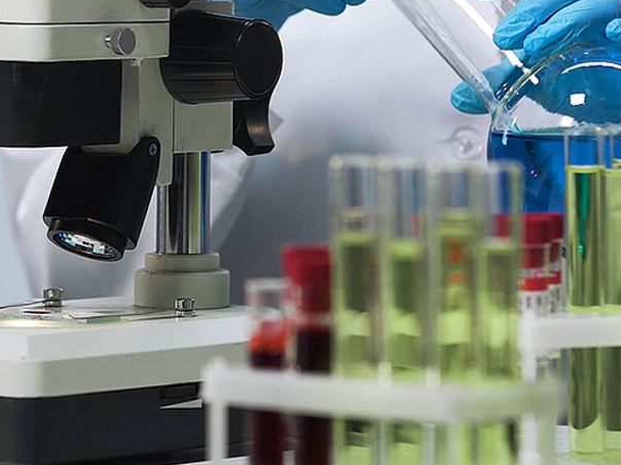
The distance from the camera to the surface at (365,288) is 95 centimeters.
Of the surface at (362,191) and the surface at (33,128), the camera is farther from the surface at (33,128).
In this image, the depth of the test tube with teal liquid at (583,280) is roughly 107 centimeters.
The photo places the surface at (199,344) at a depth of 123 centimeters.
